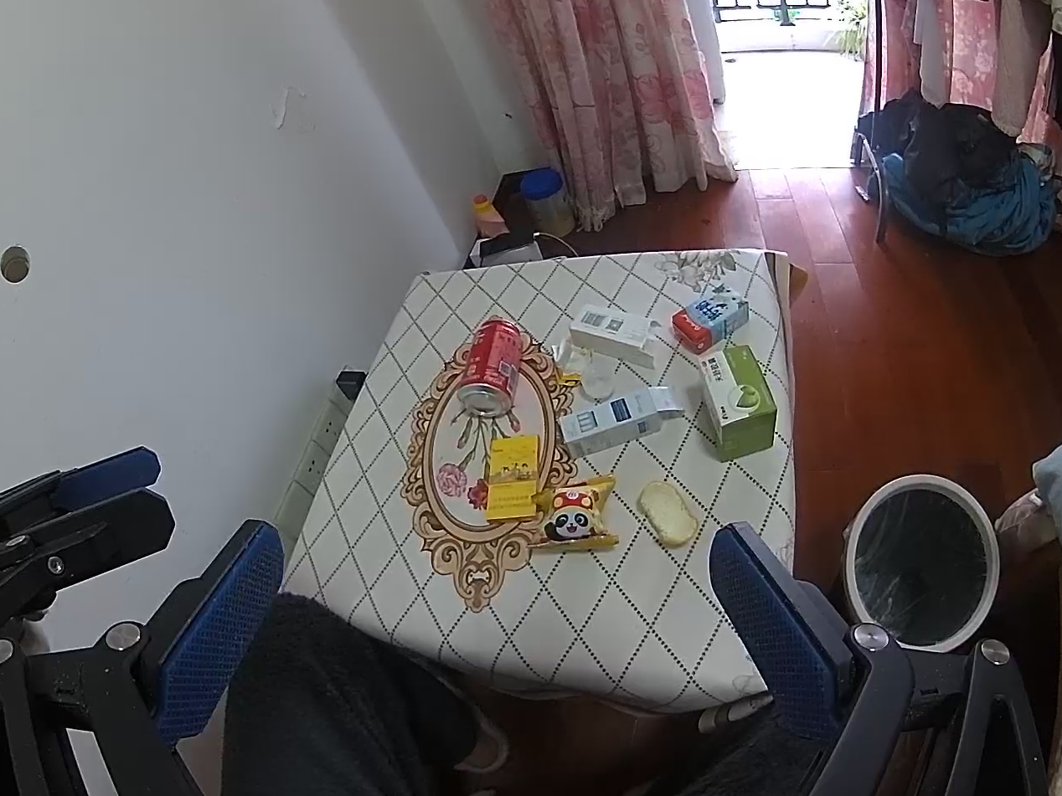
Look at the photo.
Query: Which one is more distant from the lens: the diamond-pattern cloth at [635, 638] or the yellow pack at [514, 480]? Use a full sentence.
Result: Ranking the diamond-pattern cloth at [635, 638] and the yellow pack at [514, 480] by depth, the farther comes out as the yellow pack.
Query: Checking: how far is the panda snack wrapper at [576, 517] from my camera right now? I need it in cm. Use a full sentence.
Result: From the viewpoint of this photo, the panda snack wrapper at [576, 517] is 45 centimetres away.
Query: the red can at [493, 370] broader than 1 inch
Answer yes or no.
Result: Yes.
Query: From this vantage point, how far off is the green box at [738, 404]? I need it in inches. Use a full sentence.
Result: From the lens, the green box at [738, 404] is about 17 inches away.
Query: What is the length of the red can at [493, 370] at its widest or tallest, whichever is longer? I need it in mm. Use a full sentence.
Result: Taking its longest dimension, the red can at [493, 370] measures about 123 millimetres.
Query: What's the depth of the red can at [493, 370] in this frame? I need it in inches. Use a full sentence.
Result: The distance from the camera to the red can at [493, 370] is 23 inches.
